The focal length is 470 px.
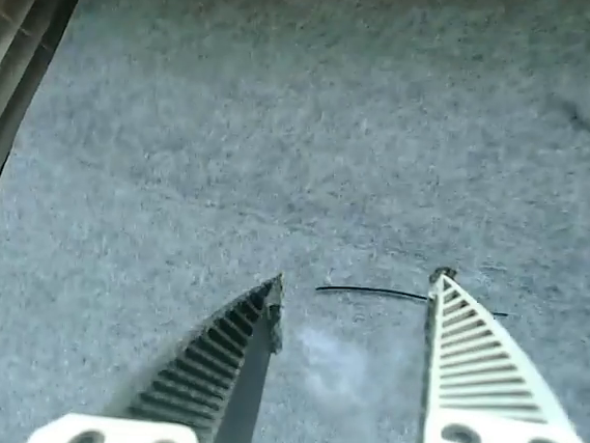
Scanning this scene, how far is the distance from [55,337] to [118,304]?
0.057 meters

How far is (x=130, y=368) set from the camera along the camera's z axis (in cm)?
32.2

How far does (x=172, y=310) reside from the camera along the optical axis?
323 mm

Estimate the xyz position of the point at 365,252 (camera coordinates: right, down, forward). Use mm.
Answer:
(44, 19, 292)

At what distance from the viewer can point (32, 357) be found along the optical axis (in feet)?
1.142

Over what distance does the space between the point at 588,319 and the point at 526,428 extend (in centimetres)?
21.2

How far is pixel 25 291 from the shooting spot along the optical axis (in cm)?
36.4

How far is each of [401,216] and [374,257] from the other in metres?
0.031

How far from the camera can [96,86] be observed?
39.1 cm

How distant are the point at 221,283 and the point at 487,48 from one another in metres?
0.231

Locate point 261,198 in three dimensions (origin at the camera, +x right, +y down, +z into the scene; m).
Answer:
(-0.023, -0.016, 0.322)

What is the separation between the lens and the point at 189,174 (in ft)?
1.130

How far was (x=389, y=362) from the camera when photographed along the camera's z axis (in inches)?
10.75

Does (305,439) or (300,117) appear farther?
(300,117)

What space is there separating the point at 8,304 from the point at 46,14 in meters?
0.264

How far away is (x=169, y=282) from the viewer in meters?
0.328

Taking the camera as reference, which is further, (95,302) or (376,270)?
(95,302)

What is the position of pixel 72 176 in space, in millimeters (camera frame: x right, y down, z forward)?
(-179, -36, 377)

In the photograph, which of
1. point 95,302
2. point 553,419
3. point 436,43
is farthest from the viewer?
point 95,302

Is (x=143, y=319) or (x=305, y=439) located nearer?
(x=305, y=439)

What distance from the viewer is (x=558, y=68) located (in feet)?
0.933

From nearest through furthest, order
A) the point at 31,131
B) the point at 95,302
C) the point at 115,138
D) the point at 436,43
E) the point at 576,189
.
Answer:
the point at 576,189 < the point at 436,43 < the point at 95,302 < the point at 115,138 < the point at 31,131

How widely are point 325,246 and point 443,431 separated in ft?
0.745
